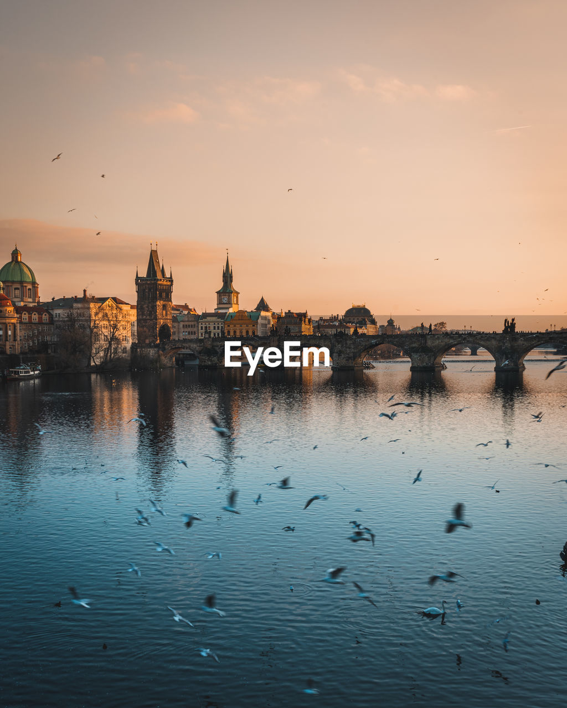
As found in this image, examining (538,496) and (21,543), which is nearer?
(21,543)

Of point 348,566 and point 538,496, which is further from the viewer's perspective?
point 538,496

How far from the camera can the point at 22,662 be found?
18.3 m

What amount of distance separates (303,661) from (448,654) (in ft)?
13.3

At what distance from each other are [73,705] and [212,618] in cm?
528

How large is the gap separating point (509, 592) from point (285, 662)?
8.53 m

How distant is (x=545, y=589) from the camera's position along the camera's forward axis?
22.5 meters

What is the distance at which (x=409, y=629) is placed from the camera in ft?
65.8

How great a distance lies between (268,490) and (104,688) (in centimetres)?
1954

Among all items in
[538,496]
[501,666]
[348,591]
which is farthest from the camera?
[538,496]

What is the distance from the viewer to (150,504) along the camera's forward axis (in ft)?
110

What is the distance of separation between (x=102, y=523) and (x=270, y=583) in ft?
33.8

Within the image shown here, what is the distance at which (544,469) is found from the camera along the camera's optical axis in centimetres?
4109

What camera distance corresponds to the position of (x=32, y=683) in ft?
56.9

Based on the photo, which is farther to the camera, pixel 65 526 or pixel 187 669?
pixel 65 526

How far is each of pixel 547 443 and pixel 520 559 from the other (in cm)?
2747

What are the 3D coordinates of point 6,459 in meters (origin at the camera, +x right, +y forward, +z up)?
(-18.43, 44.72, -7.03)

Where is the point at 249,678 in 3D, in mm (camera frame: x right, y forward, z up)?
(-895, 17641, -8535)

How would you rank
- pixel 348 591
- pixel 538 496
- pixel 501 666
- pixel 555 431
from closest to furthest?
pixel 501 666
pixel 348 591
pixel 538 496
pixel 555 431

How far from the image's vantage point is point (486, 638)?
767 inches

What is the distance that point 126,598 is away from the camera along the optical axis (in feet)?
72.7

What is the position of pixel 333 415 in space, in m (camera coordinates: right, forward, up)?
(5.16, 69.88, -6.37)

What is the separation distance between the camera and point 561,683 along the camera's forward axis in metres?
17.3
